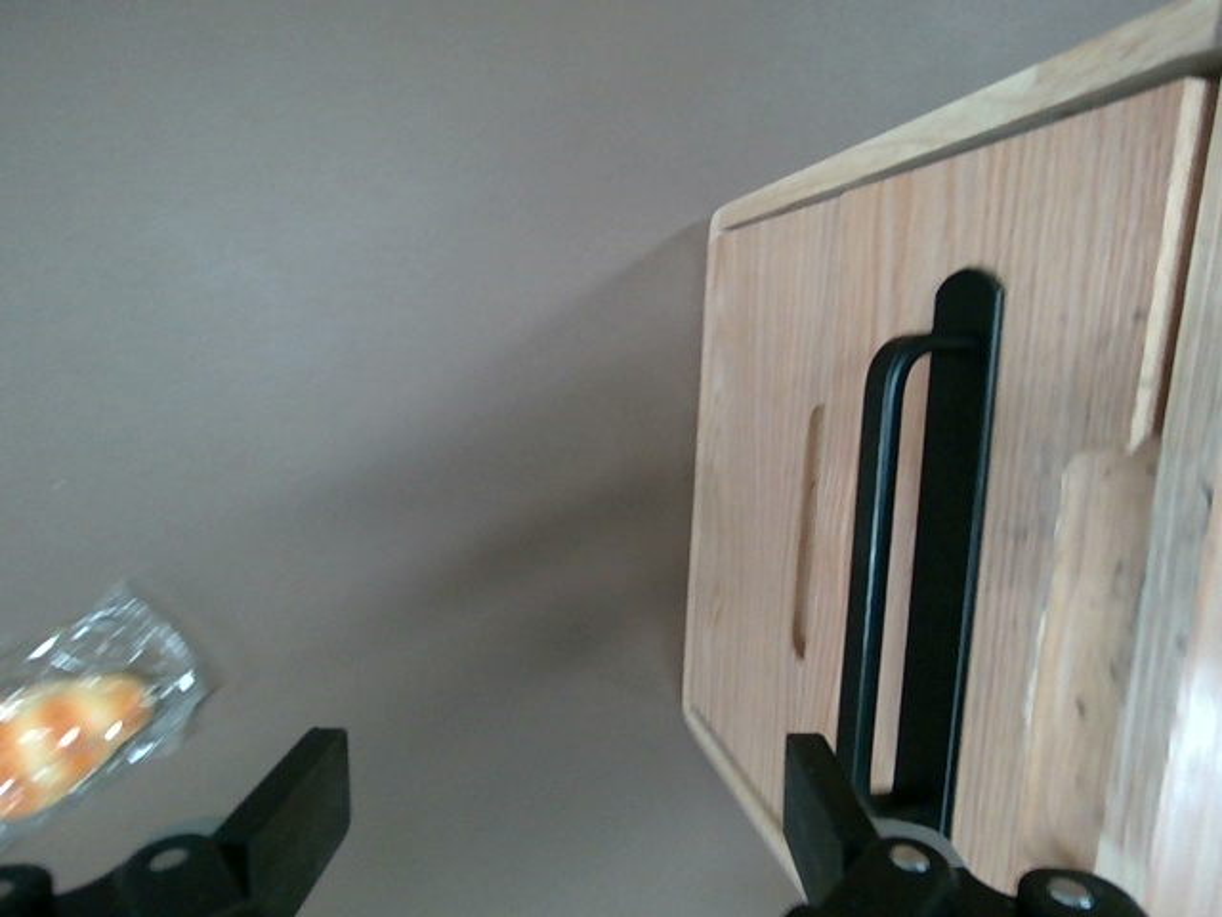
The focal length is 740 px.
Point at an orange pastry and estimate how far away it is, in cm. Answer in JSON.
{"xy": [84, 719], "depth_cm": 38.6}
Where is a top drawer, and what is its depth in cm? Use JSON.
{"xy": [1041, 342], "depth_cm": 20.5}
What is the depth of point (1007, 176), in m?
0.215
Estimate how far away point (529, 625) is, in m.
0.463
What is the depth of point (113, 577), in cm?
39.8
